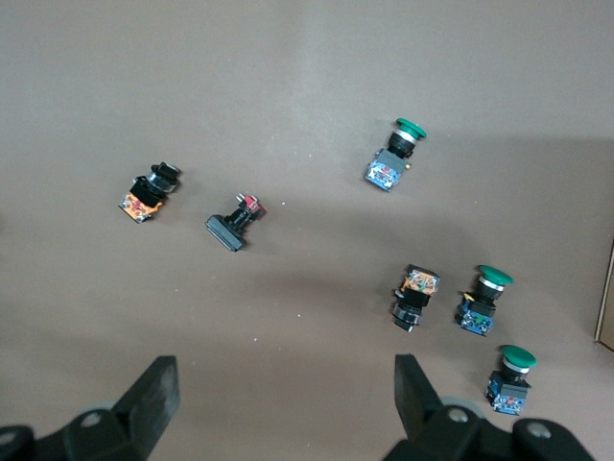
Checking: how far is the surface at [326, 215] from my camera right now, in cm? 45.4
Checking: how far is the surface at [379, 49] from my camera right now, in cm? 41.8
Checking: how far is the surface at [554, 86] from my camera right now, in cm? 41.2
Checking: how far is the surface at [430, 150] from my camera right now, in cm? 43.3
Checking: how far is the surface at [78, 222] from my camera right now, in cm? 47.7
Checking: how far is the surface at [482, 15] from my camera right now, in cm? 40.5
